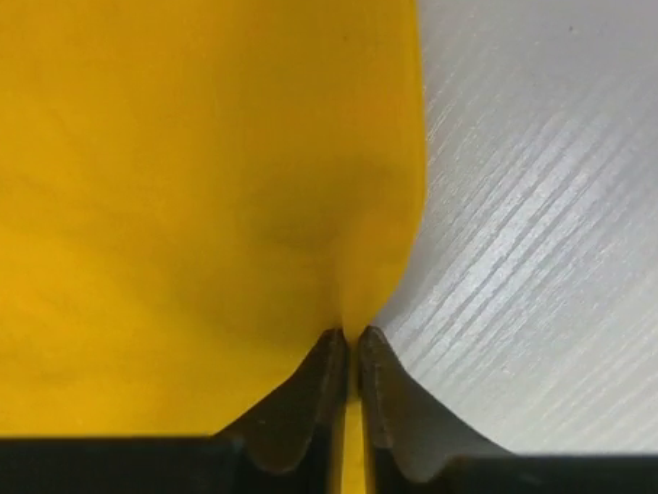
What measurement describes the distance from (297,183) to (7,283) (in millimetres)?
79

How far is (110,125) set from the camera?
0.409 feet

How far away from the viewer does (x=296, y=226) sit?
132mm

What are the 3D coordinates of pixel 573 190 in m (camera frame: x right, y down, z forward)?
(0.055, -0.013, 0.125)

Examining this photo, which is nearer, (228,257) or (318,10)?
(318,10)

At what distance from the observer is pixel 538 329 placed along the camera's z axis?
0.462 feet

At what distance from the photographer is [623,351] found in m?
0.14

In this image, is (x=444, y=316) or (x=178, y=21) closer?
(x=178, y=21)

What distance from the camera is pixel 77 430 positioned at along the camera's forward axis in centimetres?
16.3

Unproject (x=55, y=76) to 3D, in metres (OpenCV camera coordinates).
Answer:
(-0.057, -0.036, 0.121)

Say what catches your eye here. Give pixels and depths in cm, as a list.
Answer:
- cloth (138, 181): 13.0 cm

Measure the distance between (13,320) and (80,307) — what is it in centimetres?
1.9

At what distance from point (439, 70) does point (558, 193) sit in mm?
39

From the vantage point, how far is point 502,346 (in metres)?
0.14

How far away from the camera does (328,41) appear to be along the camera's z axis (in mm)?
114

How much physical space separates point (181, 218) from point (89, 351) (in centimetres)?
4.9

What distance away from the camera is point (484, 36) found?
11.3cm
